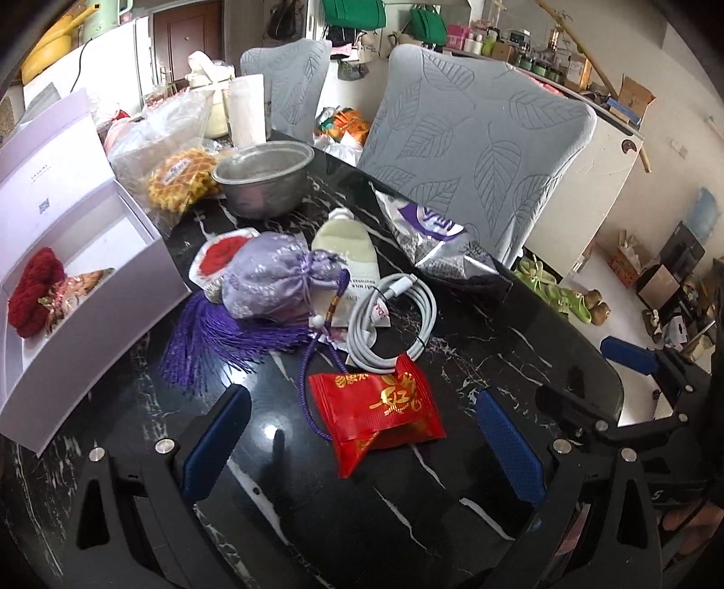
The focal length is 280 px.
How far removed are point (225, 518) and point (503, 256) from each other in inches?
19.65

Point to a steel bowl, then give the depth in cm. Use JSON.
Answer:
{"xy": [265, 177], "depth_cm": 19.9}

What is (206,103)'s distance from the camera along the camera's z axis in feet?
0.841

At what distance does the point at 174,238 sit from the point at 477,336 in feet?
0.943

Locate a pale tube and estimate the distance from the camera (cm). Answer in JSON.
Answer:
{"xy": [346, 247], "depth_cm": 20.3}

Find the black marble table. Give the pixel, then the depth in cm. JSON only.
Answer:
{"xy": [498, 326], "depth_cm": 19.3}

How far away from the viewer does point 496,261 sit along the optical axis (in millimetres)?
247

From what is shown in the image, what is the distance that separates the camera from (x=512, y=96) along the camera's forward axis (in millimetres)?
332

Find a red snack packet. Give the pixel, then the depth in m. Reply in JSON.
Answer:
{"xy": [378, 410], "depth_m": 0.118}

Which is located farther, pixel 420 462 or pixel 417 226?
pixel 417 226

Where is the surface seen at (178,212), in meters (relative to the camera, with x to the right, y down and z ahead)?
(-0.188, -0.097, 0.229)

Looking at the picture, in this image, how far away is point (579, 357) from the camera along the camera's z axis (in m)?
0.180

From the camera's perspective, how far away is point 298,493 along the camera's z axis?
11.8cm

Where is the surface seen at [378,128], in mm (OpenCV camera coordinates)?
(40, -388, 518)

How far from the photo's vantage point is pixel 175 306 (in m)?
0.179

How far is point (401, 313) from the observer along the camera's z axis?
19.3cm

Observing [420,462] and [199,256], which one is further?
[199,256]

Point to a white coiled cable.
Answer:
(392,324)

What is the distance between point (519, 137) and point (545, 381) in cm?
40.2

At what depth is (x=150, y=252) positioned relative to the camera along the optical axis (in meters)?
0.141

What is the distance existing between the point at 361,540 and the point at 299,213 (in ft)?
0.877

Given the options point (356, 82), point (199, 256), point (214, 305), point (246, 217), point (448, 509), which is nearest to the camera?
point (448, 509)

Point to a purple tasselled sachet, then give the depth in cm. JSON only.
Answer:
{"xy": [267, 283], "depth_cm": 15.3}
